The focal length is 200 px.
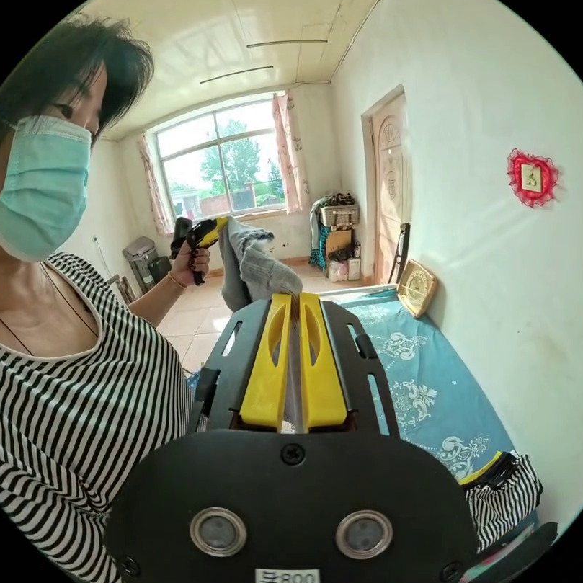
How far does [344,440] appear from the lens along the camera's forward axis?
0.151 feet

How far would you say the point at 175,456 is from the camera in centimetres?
3.9

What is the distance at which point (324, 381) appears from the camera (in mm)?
69

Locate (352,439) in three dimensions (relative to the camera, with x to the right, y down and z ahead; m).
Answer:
(0.017, 0.041, 0.046)

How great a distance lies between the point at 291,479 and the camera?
3.7cm

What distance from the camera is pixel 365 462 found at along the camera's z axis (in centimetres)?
4.0

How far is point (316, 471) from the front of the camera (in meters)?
0.039

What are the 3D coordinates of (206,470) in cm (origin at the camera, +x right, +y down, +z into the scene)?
(-2.2, 4.6, 3.7)

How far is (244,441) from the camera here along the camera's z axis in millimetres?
46

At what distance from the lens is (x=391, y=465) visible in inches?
1.52

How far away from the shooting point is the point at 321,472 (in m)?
0.039

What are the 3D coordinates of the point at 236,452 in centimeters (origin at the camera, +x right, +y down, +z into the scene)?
(-1.5, 4.3, 4.3)
